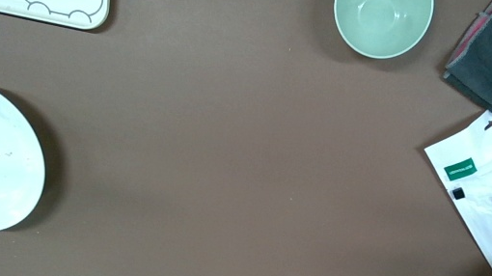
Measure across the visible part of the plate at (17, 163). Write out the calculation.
Real span ≈ 16.3 cm
Edge pixels: (18, 110), (18, 222)
Span in pixels = 222 - 110 = 112 px
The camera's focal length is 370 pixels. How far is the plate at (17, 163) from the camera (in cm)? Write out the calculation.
Distance from the camera = focal length · real span / span in pixels = 370 · 16.3 / 112 = 53.8 cm
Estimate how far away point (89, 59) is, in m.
0.525
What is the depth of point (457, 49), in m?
0.498
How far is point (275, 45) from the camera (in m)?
0.512
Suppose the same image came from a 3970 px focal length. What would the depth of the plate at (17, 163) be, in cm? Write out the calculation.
Distance from the camera = focal length · real span / span in pixels = 3970 · 16.3 / 112 = 577.8 cm
